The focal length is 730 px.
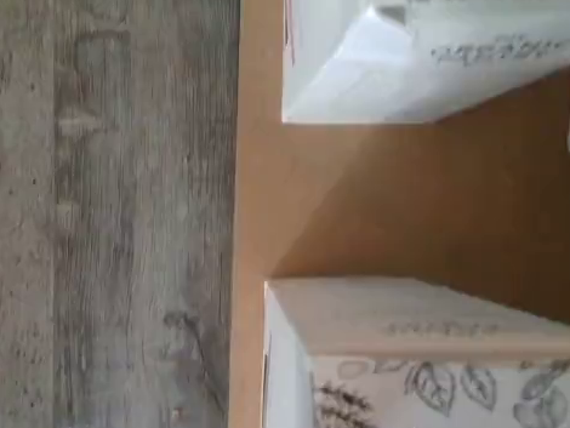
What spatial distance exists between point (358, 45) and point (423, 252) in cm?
17.6

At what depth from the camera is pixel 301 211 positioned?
1.052ft

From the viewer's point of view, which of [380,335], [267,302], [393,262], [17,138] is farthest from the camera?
[17,138]

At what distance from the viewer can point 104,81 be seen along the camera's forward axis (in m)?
0.380

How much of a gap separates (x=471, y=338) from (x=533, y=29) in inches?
2.44

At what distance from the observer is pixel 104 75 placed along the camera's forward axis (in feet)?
1.246

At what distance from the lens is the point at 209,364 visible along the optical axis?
15.26 inches

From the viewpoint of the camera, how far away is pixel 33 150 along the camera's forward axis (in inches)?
14.78

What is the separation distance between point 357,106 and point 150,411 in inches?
8.41

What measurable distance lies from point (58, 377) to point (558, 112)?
27.5 cm

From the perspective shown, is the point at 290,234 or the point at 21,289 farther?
the point at 21,289

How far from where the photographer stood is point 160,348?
0.384 metres

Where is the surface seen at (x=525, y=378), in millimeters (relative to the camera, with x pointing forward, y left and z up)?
(134, -43, -30)

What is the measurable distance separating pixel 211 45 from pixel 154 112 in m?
0.046

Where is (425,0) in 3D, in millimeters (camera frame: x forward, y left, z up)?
(136, -26, 39)

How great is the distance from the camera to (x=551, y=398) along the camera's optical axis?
0.134 m

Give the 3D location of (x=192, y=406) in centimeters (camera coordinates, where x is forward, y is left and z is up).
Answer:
(38.7, 4.9, -10.3)

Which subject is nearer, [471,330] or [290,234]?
[471,330]

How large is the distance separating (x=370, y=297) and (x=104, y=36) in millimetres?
230

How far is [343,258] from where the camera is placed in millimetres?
322

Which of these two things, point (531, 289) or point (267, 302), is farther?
point (531, 289)

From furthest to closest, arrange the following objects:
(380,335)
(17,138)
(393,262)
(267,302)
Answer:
(17,138) > (393,262) > (267,302) > (380,335)

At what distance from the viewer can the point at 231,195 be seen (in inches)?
15.29
